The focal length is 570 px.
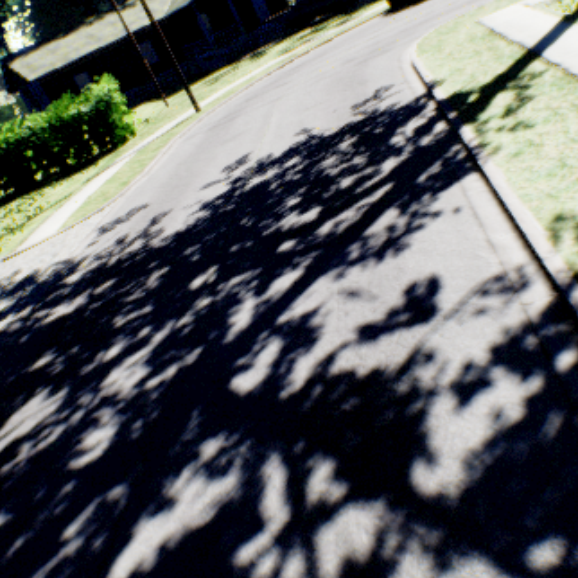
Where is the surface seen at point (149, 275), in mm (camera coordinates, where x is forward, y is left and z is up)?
(10376, 2516, 304)

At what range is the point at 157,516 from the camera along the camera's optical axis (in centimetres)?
549

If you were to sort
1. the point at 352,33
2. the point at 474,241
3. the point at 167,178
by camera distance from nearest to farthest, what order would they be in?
1. the point at 474,241
2. the point at 167,178
3. the point at 352,33

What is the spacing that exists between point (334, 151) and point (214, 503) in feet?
26.7

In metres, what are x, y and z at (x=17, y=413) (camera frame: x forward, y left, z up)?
(8.19, 3.75, -1.65)

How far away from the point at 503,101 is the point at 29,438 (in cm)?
901

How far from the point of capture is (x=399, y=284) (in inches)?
269

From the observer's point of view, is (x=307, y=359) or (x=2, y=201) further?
(x=2, y=201)

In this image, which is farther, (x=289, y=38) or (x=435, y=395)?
(x=289, y=38)

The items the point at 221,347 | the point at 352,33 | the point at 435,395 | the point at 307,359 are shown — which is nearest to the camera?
the point at 435,395

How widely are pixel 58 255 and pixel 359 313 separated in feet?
32.1

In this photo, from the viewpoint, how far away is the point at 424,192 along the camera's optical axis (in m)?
8.48

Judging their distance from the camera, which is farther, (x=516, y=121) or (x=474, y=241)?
(x=516, y=121)

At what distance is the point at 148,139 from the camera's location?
75.3 feet

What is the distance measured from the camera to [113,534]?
5540mm

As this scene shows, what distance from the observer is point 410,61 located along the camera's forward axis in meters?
15.5

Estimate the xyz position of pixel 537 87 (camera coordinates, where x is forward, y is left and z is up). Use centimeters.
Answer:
(969, -433, 355)

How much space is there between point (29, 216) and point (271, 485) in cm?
1785

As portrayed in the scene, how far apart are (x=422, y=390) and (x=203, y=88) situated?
27.2m

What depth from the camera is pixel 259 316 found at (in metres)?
7.56

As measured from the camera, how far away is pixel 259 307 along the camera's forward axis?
7754mm

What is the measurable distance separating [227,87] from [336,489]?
24256mm

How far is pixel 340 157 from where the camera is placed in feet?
37.2
